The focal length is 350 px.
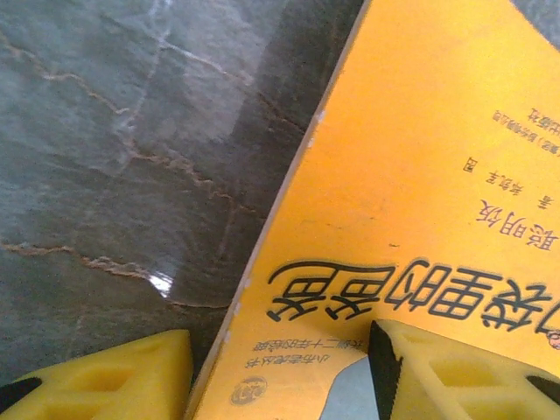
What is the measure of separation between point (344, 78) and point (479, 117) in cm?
3.5

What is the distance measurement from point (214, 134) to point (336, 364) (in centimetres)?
6.7

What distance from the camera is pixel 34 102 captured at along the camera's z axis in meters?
0.06

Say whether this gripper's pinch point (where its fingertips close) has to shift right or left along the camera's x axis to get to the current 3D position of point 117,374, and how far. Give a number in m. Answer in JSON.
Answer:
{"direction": "left", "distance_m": 0.034}

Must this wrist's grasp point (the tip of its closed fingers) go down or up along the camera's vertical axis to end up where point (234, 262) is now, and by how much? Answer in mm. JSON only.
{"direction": "up", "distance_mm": 22}

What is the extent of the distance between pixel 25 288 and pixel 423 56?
9.3cm

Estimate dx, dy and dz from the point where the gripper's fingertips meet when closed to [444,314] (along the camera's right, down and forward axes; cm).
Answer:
(4.6, -0.5, 0.3)

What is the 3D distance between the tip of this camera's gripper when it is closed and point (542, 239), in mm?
80

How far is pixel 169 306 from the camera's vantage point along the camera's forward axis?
0.09 meters

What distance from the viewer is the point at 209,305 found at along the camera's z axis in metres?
0.09

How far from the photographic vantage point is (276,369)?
0.280ft

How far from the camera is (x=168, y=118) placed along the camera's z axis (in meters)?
0.07

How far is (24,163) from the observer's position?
61 millimetres

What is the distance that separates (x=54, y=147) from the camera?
0.06 m

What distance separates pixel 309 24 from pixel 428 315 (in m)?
0.08

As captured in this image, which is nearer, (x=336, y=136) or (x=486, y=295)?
(x=336, y=136)

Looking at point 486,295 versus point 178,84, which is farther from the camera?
point 486,295

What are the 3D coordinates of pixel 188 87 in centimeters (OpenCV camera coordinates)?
(-1.7, -2.4, 6.8)

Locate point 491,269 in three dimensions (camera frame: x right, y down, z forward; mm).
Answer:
(60, 16, 96)

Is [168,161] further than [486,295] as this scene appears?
No

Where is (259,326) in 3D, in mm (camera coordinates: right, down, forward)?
(-4, 27, 79)

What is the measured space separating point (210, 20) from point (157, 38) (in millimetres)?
10

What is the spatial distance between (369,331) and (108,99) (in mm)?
82

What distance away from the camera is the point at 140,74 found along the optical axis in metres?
0.06

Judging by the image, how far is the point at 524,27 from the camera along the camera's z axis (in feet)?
0.24
